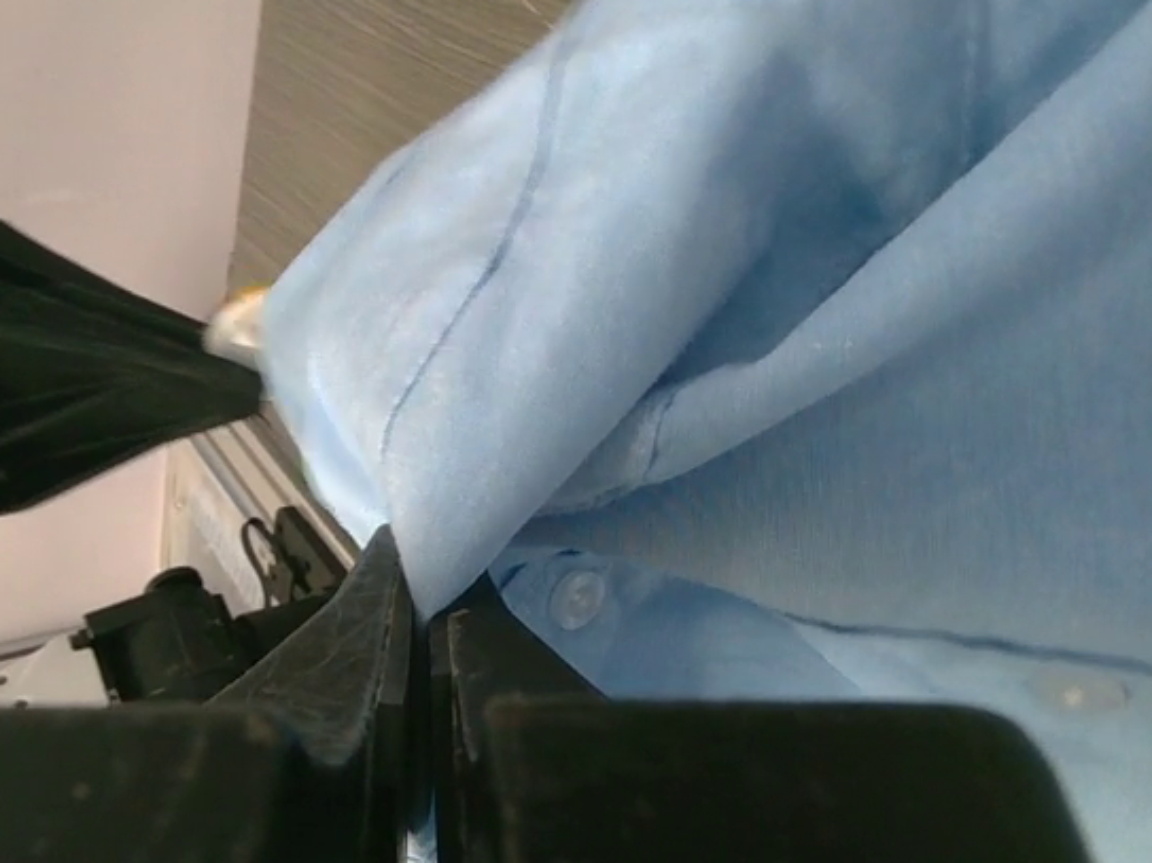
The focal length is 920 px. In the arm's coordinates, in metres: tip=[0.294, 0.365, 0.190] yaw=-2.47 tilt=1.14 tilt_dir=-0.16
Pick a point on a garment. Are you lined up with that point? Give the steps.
Garment: at (535, 355)
Going straight down, the gripper lands at: (690, 501)
Offset right in the picture ≈ 0.015 m, ignoring height (the point only appears left of the landing spot because of the viewpoint)
Offset up in the picture ≈ 0.032 m
Picture right, in the arm's axes = (cos(yaw), sin(yaw)) = (cos(-2.47), sin(-2.47)) = (-0.783, -0.622)
Picture up, in the arm's axes = (-sin(yaw), cos(yaw)) = (0.622, -0.783)
Move = offset right · picture right + offset up · picture up = 0.015 · (-0.783, -0.622) + 0.032 · (0.622, -0.783) = (0.008, -0.034) m
Goal = tip + move = (0.294, 0.365) + (0.008, -0.034) = (0.302, 0.331) m
Distance to move = √(0.008² + (-0.034)²) = 0.035 m
Lined up (within 0.02 m)? 0.035 ≥ 0.02, so no
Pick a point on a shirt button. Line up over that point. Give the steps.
Shirt button: at (576, 601)
Going straight down, the gripper lands at: (690, 501)
Offset right in the picture ≈ 0.002 m
Offset up in the picture ≈ -0.015 m
Picture right, in the arm's axes = (cos(yaw), sin(yaw)) = (cos(-2.47), sin(-2.47)) = (-0.783, -0.622)
Picture up, in the arm's axes = (-sin(yaw), cos(yaw)) = (0.622, -0.783)
Move = offset right · picture right + offset up · picture up = 0.002 · (-0.783, -0.622) + (-0.015) · (0.622, -0.783) = (-0.011, 0.011) m
Goal = tip + move = (0.294, 0.365) + (-0.011, 0.011) = (0.283, 0.376) m
Distance to move = √((-0.011)² + 0.011²) = 0.016 m
Lined up to begin with (within 0.02 m)? 0.016 < 0.02, so yes
